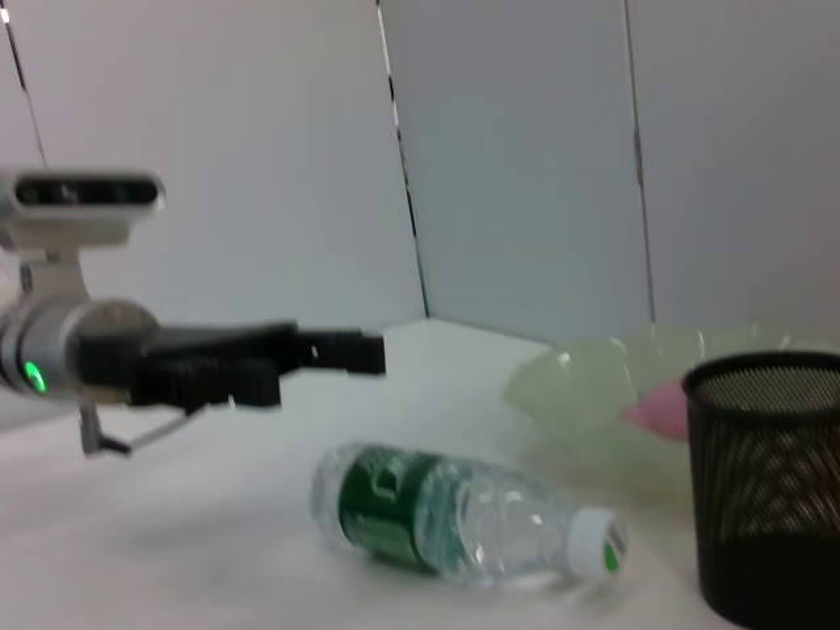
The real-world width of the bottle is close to 2.4 in.
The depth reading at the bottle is 15.5 in.
